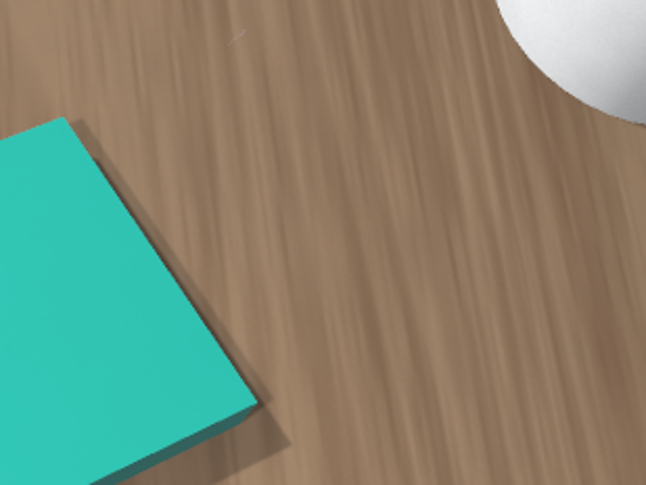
range to the tile located at [3, 335]: 0.484 m.
the surface at [254, 400] distance from viewpoint: 0.500 m.
nearer of the surface at [147, 289] and the surface at [582, 99]: The surface at [147, 289].
camera range to the surface at [329, 316]: 0.531 m.
the surface at [582, 99] to the tile located at [3, 335] straight line: 0.172 m.
camera depth of the surface at [168, 193]: 0.531 m.
estimated 3D distance, the surface at [254, 400] to the surface at [147, 289]: 0.031 m.
depth reading for the surface at [272, 191]: 0.542 m.
